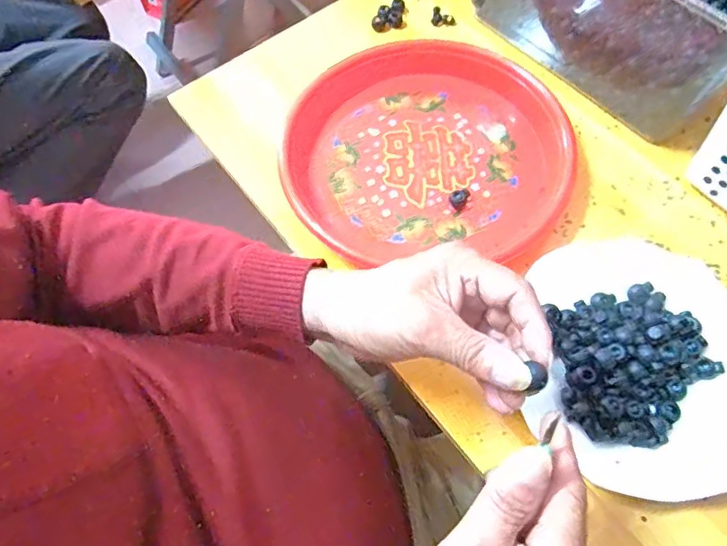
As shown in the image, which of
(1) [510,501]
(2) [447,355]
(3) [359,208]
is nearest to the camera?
(1) [510,501]

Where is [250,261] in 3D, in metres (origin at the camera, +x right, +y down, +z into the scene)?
(-0.070, -0.007, 0.330)

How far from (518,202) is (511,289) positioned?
0.202 metres

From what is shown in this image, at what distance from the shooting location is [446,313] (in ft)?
0.962

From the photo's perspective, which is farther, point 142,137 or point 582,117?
point 142,137

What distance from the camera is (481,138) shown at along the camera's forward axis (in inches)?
19.61

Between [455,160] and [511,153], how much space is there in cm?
5.4

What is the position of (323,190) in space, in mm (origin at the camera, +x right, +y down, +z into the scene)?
(-36, -74, 480)

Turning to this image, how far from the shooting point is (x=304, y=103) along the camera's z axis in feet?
1.634

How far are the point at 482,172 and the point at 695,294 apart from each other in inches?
7.75

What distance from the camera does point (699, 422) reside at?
0.368 metres

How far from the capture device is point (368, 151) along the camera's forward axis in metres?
0.498

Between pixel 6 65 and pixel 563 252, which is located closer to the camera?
pixel 563 252

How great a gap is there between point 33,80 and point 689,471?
2.991 ft

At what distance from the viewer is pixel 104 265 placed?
33.0 centimetres

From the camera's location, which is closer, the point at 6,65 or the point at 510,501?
the point at 510,501

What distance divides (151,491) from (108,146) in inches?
31.49

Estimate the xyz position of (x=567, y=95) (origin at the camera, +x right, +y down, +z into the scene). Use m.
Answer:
(0.199, -0.173, 0.517)

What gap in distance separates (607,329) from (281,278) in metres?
0.245

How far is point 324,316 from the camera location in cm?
31.4

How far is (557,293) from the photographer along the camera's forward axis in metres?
0.411

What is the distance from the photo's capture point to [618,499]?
362mm

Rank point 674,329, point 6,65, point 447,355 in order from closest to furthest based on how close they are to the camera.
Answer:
point 447,355, point 674,329, point 6,65
